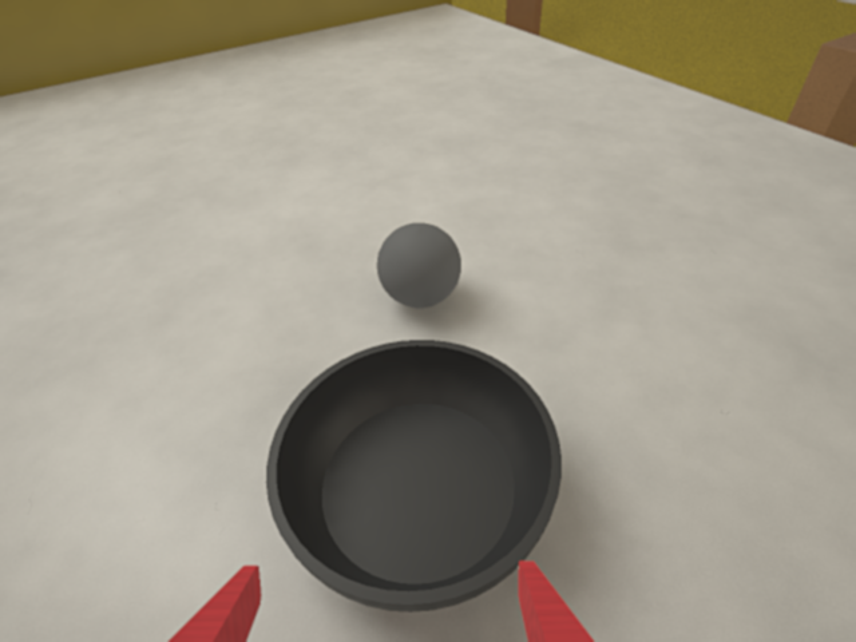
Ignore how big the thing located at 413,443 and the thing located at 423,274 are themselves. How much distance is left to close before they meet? roughly 48 millimetres
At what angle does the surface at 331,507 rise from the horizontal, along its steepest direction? roughly 0°
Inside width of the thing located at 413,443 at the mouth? roughly 109 millimetres
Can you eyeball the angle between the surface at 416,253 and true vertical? roughly 54°
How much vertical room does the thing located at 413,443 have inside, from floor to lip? roughly 30 millimetres
